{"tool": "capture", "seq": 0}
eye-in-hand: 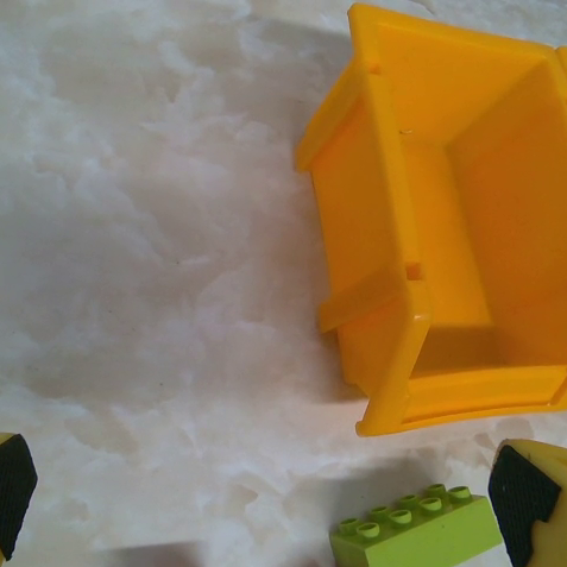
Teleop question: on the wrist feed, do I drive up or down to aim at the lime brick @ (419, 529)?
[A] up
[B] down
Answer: B
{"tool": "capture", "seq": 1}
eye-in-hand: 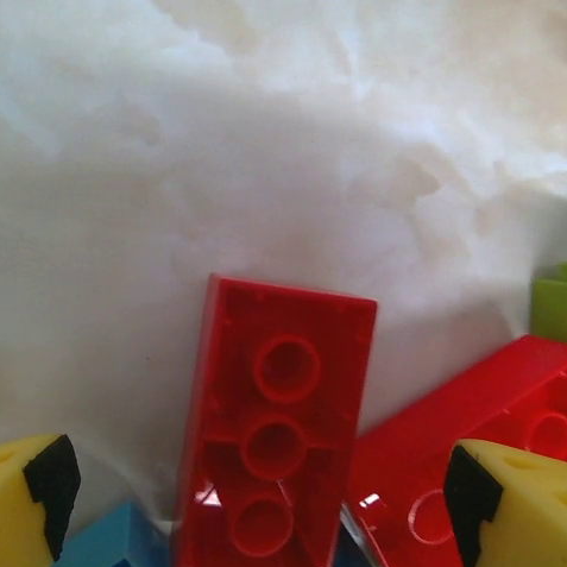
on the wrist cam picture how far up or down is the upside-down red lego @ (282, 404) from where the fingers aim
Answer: up: 1.0 cm
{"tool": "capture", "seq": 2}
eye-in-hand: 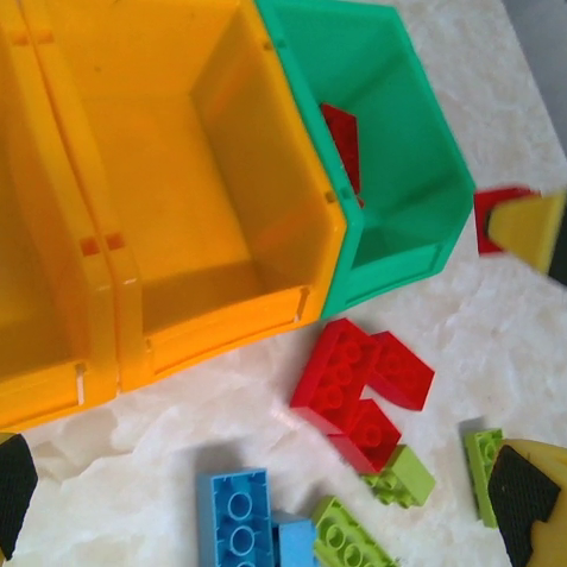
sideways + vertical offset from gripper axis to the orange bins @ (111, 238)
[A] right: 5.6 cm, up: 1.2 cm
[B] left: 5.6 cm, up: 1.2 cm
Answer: B
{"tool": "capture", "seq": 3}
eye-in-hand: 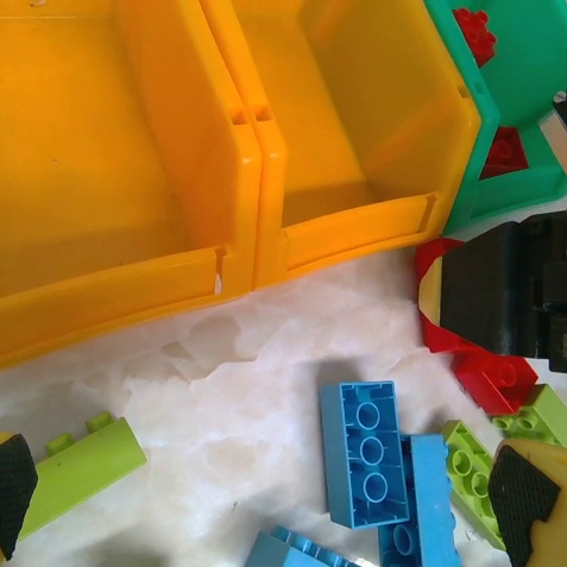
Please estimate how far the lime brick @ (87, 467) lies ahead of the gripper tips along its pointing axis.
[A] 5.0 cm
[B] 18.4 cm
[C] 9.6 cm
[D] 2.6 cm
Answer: A
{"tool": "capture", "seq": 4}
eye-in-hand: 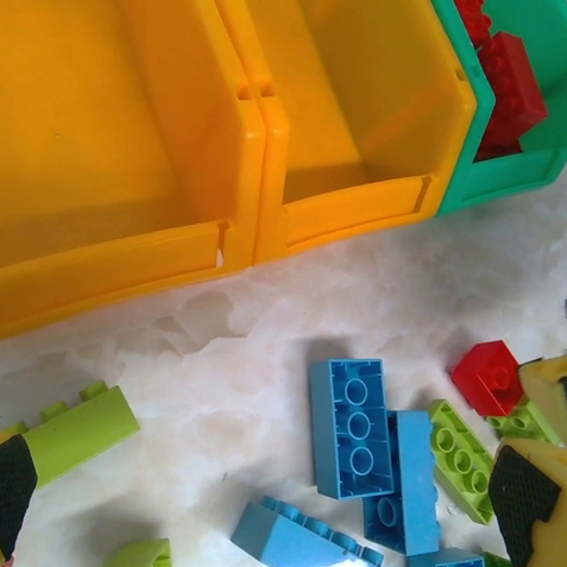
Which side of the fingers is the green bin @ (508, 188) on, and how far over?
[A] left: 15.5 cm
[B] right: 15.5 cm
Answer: B
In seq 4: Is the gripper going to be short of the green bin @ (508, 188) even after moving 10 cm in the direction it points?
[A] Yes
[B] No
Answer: A
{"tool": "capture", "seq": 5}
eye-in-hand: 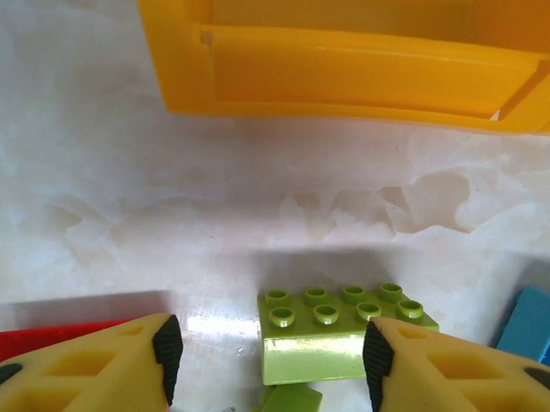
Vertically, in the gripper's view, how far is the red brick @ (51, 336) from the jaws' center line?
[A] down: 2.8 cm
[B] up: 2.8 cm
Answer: A
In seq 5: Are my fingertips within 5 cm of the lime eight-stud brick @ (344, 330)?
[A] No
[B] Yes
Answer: B
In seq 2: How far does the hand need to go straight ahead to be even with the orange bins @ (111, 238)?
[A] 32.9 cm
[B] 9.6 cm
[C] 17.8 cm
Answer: B
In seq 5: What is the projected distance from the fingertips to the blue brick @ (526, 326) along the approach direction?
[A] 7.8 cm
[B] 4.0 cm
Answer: B
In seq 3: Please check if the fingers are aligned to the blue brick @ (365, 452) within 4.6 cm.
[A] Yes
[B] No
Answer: B
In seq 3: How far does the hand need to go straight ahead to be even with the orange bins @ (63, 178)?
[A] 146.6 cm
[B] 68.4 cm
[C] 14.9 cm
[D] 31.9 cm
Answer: C
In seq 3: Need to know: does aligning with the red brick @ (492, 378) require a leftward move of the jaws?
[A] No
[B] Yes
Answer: A
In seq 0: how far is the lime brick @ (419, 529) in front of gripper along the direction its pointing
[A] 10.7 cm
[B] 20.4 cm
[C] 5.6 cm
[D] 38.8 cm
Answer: C
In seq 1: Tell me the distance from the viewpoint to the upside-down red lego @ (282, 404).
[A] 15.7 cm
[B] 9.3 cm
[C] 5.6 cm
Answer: B
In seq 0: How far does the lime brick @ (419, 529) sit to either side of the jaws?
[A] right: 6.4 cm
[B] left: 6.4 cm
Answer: A
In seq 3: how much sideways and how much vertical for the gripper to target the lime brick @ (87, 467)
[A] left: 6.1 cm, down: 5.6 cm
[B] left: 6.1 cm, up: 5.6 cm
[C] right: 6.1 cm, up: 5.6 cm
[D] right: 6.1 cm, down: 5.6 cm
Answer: A
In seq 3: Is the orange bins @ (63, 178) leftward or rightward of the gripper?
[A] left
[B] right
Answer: A
